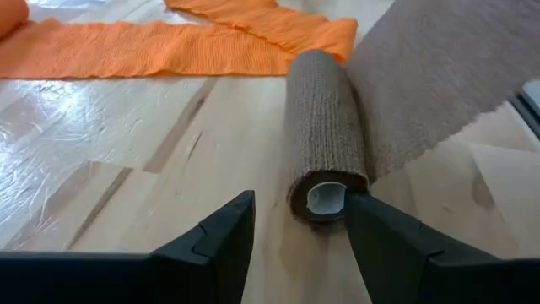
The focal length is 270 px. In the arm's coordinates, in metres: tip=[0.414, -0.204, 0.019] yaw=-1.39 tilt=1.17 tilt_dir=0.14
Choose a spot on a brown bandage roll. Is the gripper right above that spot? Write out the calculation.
Brown bandage roll: pixel (327, 139)
Where the gripper would land: (296, 202)
Error right in the picture ~ 0.011 m
Error up in the picture ~ 0.020 m
Picture right, in the arm's axes = (cos(yaw), sin(yaw)) = (cos(-1.39), sin(-1.39)) = (0.180, -0.984)
Picture up, in the arm's axes = (-sin(yaw), cos(yaw)) = (0.984, 0.180)
Move = error right * picture right + error up * picture up = 0.011 * (0.180, -0.984) + 0.020 * (0.984, 0.180) = (0.022, -0.007) m
Target = tip + move = (0.414, -0.204) + (0.022, -0.007) = (0.436, -0.211) m
Distance to move = sqrt(0.022**2 + (-0.007)**2) = 0.023 m
Lined up (within 0.02 m)? 0.023 >= 0.02, so no
